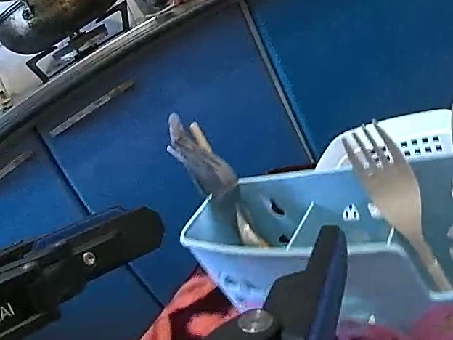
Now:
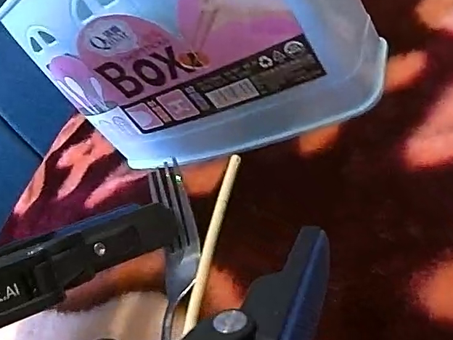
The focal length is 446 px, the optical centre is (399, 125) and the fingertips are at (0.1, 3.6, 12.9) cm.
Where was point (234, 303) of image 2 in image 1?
out of view
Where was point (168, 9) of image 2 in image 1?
[408, 320]
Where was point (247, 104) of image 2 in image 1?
out of view
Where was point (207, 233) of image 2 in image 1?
out of view
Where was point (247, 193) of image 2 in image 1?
out of view
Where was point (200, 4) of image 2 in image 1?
[436, 322]
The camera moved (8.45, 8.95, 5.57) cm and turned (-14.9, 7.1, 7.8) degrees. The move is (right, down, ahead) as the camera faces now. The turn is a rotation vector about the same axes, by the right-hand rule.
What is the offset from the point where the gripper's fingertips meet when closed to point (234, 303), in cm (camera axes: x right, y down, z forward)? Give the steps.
Same point in image 1: out of view, so can't triangulate
Depth ~ 15.2 cm
Right of the camera ~ -6.3 cm
Down from the camera ~ 6.8 cm
From the fingertips = (right, down, depth) - fingertips = (-6.3, 6.8, 15.2) - (0.1, 3.6, 12.9) = (-6.4, 3.2, 2.3) cm
Between the fingers? no
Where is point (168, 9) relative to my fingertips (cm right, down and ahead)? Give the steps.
Same point in image 1: (408, 320)
Lens distortion: too large to triangulate
Depth ~ 16.5 cm
Right of the camera ~ -9.7 cm
Down from the camera ~ -4.9 cm
From the fingertips = (right, down, depth) - fingertips = (-9.7, -4.9, 16.5) - (0.1, 3.6, 12.9) = (-9.8, -8.5, 3.6) cm
Between the fingers? no
